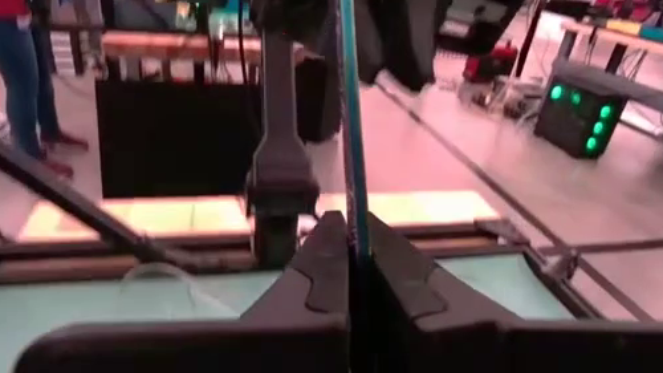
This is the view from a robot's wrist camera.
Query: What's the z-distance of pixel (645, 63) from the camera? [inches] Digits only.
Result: 129.0
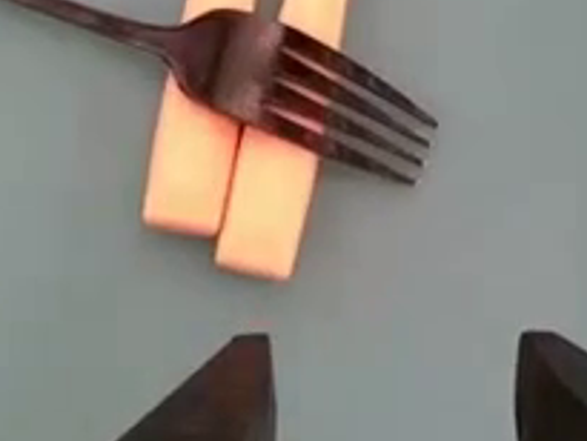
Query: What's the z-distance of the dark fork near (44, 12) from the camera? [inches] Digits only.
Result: 9.0
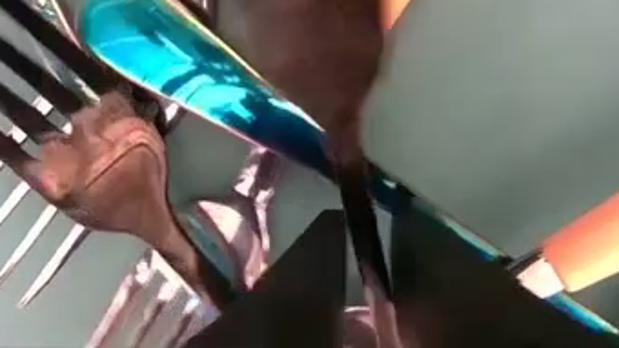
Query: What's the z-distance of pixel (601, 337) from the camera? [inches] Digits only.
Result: 2.5
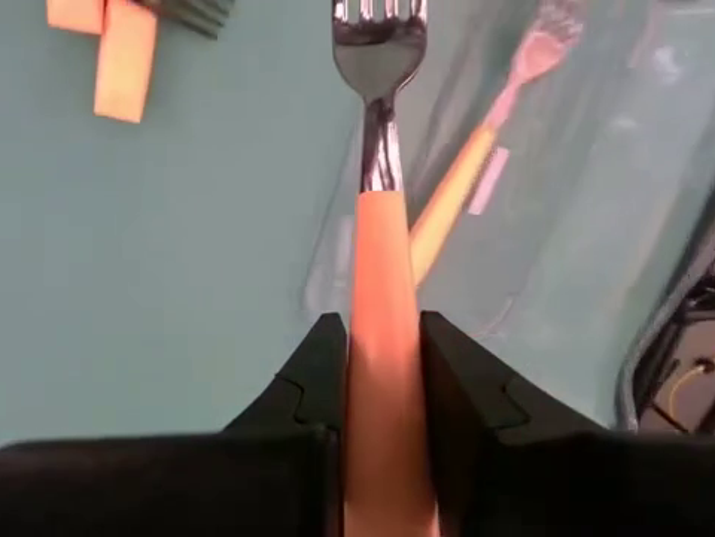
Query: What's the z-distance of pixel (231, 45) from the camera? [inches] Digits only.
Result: 7.9
